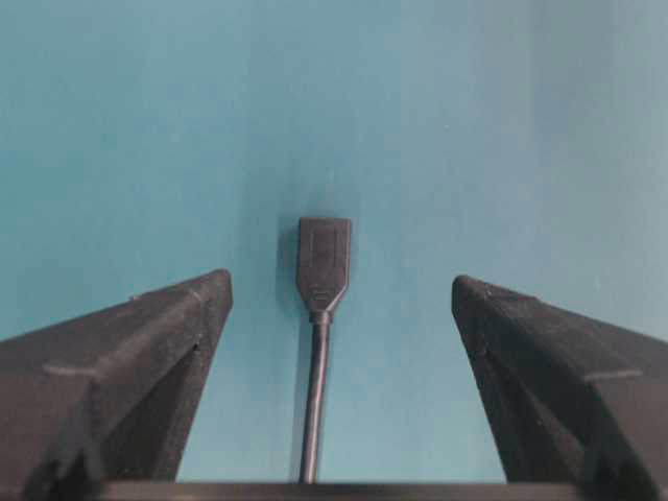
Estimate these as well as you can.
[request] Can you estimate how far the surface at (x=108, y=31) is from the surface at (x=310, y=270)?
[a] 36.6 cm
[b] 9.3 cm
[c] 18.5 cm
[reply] b
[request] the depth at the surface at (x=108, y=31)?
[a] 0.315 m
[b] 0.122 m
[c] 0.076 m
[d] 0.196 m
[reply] d
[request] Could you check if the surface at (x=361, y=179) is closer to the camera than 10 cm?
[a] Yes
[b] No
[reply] b
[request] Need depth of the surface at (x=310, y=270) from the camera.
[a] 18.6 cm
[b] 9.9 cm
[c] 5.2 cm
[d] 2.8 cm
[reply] a
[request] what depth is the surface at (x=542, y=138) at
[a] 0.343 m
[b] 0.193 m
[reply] b
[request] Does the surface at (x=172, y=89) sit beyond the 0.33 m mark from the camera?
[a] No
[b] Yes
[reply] a
